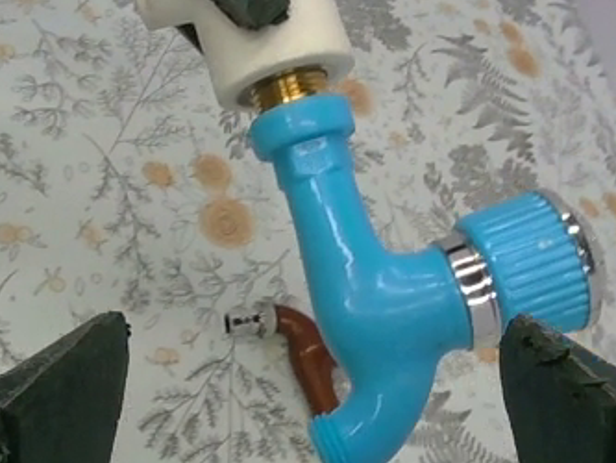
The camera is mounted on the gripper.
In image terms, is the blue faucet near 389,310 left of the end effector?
no

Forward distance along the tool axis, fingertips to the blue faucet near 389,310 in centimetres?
It's 1.7 cm.

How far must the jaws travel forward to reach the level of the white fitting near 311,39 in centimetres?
About 6.8 cm.

